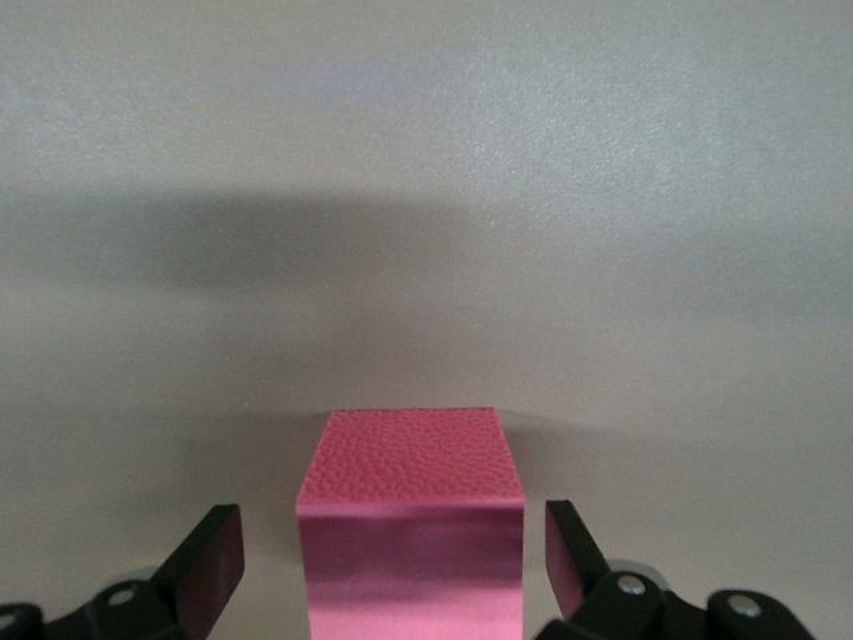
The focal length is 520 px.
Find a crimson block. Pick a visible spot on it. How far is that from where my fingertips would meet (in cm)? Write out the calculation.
Where the fingertips would meet: pixel (395, 510), depth ≈ 16.4 cm
Crimson block: pixel (409, 503), depth ≈ 13.4 cm
Ahead = object depth - fingertip depth = 13.4 - 16.4 = -3.0 cm
Right of the fingertips ≈ 0.6 cm
Down from the fingertips ≈ -1.3 cm
Total distance = sqrt(ahead^2 + right^2 + down^2) = sqrt((-3.0)^2 + 0.6^2 + (-1.3)^2) = 3.3 cm
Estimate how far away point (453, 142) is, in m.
0.17
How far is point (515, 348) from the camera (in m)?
0.18
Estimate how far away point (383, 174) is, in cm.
16.9
